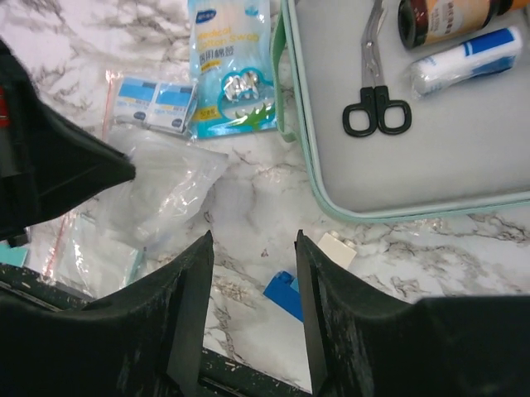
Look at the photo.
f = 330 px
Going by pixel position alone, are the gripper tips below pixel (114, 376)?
no
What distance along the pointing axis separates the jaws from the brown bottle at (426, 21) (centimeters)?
20.5
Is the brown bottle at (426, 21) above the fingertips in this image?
yes
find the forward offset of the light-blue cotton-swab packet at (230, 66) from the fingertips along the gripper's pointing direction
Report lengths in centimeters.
23.1
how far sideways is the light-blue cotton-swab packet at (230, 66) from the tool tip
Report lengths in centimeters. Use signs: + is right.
-2.9
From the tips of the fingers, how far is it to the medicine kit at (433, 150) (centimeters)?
22.4
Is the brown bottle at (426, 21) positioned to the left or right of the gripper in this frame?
right
